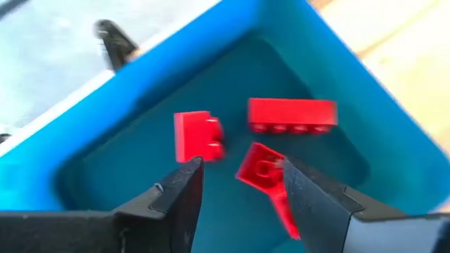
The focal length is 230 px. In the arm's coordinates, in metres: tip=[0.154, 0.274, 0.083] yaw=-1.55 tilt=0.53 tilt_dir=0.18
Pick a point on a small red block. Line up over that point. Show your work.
Small red block: pixel (261, 172)
Spot straight below the gripper: (248, 168)
Gap right in the image ≈ 0.010 m
Gap up in the image ≈ -0.003 m
Image right, in the arm's axes = (cos(yaw), sin(yaw)) = (cos(-1.55), sin(-1.55)) = (0.021, -1.000)
Image up, in the arm's axes = (-sin(yaw), cos(yaw)) = (1.000, 0.021)
Move = gap right × image right + gap up × image up = 0.010 × (0.021, -1.000) + (-0.003) × (1.000, 0.021) = (-0.003, -0.010) m
New position = tip + move = (0.154, 0.274) + (-0.003, -0.010) = (0.151, 0.264) m
Length of the move = √((-0.003)² + (-0.010)²) = 0.010 m
Lined up before moving (within 0.02 m)? 0.010 < 0.02, so yes
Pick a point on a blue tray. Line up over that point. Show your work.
Blue tray: pixel (394, 141)
Spot straight below the gripper: (248, 168)
Gap right in the image ≈ 0.102 m
Gap up in the image ≈ 0.018 m
Image right, in the arm's axes = (cos(yaw), sin(yaw)) = (cos(-1.55), sin(-1.55)) = (0.021, -1.000)
Image up, in the arm's axes = (-sin(yaw), cos(yaw)) = (1.000, 0.021)
Move = gap right × image right + gap up × image up = 0.102 × (0.021, -1.000) + 0.018 × (1.000, 0.021) = (0.020, -0.102) m
New position = tip + move = (0.154, 0.274) + (0.020, -0.102) = (0.174, 0.172) m
Length of the move = √(0.020² + (-0.102)²) = 0.104 m
Lined up before moving (within 0.02 m)? 0.104 ≥ 0.02, so no
